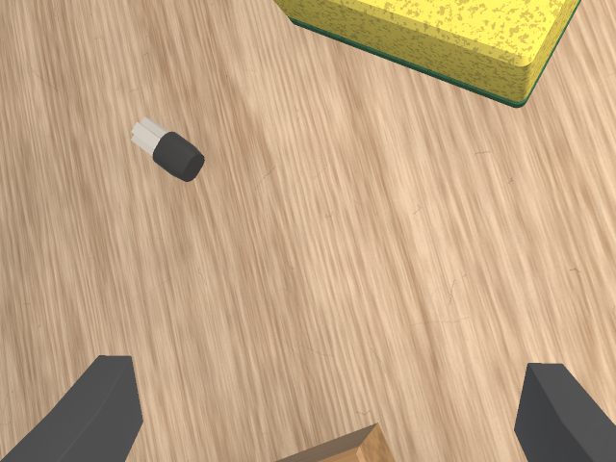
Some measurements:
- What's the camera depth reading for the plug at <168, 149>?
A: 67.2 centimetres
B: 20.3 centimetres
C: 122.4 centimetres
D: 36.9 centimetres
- B: 20.3 centimetres
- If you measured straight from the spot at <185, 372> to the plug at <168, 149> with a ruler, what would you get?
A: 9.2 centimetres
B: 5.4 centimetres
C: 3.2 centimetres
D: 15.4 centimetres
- A: 9.2 centimetres
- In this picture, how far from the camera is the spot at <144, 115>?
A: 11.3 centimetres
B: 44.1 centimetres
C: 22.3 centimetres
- C: 22.3 centimetres
